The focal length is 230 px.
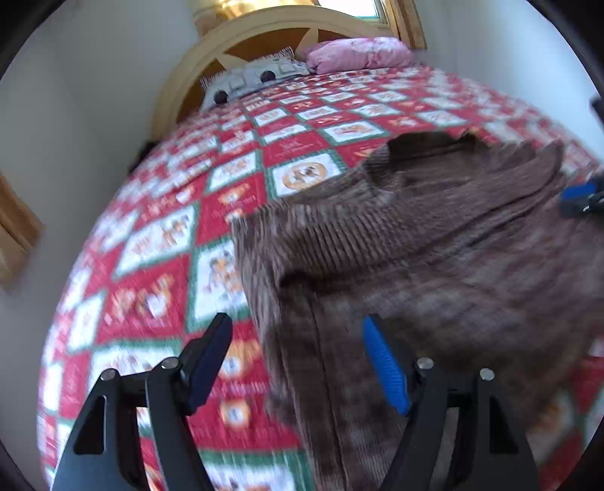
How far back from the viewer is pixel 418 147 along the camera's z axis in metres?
0.20

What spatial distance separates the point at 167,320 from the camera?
171 millimetres

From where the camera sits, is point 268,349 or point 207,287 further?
point 207,287

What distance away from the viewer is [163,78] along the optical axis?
1.06 meters

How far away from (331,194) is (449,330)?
0.469ft

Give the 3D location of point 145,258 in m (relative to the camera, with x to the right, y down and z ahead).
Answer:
(-0.175, 0.002, 0.232)

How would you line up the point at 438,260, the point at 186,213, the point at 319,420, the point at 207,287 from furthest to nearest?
the point at 186,213 > the point at 207,287 > the point at 438,260 > the point at 319,420

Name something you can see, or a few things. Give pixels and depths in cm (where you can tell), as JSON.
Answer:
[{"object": "headboard", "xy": [211, 64]}, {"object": "bedspread", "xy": [234, 159], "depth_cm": 32.5}, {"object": "sweater", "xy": [433, 241], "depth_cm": 13.8}]

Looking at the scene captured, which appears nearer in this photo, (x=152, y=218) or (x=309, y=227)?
(x=309, y=227)

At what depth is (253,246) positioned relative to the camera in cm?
16.9

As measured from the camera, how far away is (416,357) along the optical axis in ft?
0.24

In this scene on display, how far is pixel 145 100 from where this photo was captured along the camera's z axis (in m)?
1.09

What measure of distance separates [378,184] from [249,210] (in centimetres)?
12.7

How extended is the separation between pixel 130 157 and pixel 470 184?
175.0 centimetres

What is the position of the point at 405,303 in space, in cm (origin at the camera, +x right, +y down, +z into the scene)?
(6.5, 2.7, 12.1)

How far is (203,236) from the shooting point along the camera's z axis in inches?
8.86

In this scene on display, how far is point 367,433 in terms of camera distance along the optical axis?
0.273 feet

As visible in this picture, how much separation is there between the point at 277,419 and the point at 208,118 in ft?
2.74
